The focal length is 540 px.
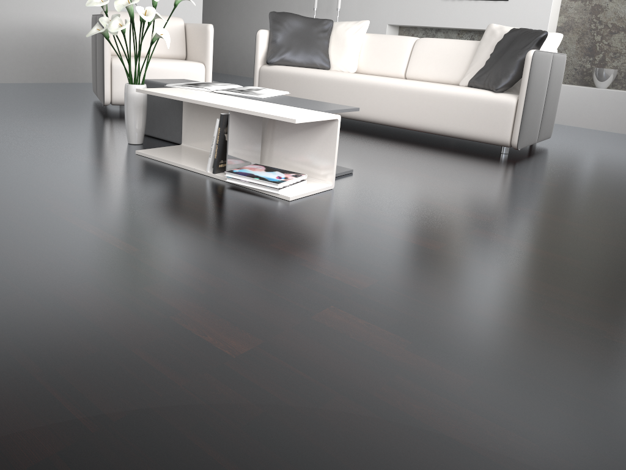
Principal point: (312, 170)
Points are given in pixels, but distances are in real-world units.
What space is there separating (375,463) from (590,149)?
3760 millimetres

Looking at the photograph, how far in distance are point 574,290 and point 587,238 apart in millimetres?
532

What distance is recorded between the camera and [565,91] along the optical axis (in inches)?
209

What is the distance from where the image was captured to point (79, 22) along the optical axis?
5.31m

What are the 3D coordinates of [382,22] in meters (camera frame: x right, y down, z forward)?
(0.84, -1.78, 6.49)

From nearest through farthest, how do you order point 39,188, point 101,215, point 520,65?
point 101,215 < point 39,188 < point 520,65

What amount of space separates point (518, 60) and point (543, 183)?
0.99 meters

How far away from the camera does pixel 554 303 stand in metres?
1.38

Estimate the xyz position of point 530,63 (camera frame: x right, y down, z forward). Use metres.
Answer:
(1.29, -0.63, 3.20)

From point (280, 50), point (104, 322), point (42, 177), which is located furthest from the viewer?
point (280, 50)

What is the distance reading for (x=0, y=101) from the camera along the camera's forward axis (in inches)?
150

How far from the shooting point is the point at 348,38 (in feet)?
15.0

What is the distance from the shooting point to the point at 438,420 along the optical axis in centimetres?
90

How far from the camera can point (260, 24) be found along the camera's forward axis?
7.75 metres

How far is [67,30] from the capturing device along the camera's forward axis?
523cm

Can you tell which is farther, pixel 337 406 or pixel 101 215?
pixel 101 215

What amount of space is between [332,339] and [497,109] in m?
2.59

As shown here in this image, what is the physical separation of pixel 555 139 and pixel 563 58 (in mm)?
769

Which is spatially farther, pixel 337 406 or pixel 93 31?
pixel 93 31

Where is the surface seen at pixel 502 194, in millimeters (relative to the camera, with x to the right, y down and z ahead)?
(858, 108, 2433)

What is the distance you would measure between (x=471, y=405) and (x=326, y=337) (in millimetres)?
315

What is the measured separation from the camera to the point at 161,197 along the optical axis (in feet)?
6.46

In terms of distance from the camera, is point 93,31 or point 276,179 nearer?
point 276,179
